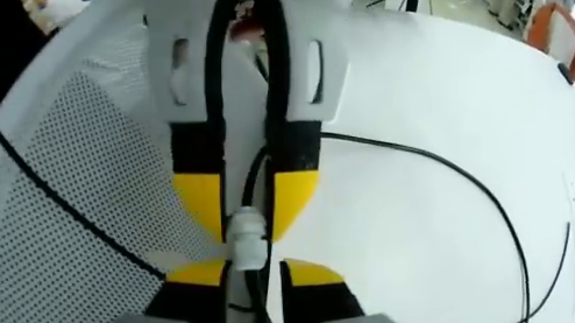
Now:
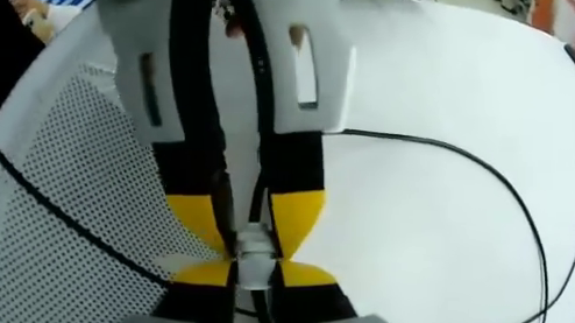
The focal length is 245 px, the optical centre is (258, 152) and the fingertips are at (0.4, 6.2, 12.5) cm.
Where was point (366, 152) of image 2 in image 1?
[354, 156]
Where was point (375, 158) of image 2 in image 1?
[363, 162]
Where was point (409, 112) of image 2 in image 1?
[397, 120]
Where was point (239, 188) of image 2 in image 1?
[233, 175]
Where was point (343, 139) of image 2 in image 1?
[334, 143]
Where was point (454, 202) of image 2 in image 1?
[437, 209]
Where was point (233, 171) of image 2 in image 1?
[228, 161]
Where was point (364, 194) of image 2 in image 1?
[351, 196]
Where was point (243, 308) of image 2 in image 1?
[236, 303]
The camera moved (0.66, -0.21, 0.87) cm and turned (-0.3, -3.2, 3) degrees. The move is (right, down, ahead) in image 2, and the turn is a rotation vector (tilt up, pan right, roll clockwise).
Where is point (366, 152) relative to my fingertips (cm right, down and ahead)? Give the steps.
Match in image 1: (354, 156)
Lens distortion: small
Without the rotation = (354, 156) rotated by (0.3, 3.2, -3) degrees = (370, 149)
Parallax in x = 370 - 366 = 4 px, too small to triangulate
Estimated depth ≈ 26.1 cm
Right of the camera ≈ 12.3 cm
Down from the camera ≈ -0.1 cm
Offset = (right, down, depth) - fingertips = (12.3, -0.1, 26.1) - (0.4, 6.2, 12.5) = (11.9, -6.3, 13.6) cm
Between the fingers? no
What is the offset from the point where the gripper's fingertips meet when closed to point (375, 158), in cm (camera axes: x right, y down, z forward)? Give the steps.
Match in image 1: (363, 162)
Lens distortion: small
Without the rotation = (363, 162) rotated by (0.3, 3.2, -3) degrees = (380, 155)
Parallax in x = 380 - 375 = 5 px, too small to triangulate
Estimated depth ≈ 25.4 cm
Right of the camera ≈ 13.2 cm
Down from the camera ≈ 0.6 cm
Offset = (right, down, depth) - fingertips = (13.2, 0.6, 25.4) - (0.4, 6.2, 12.5) = (12.8, -5.6, 12.9) cm
Between the fingers? no
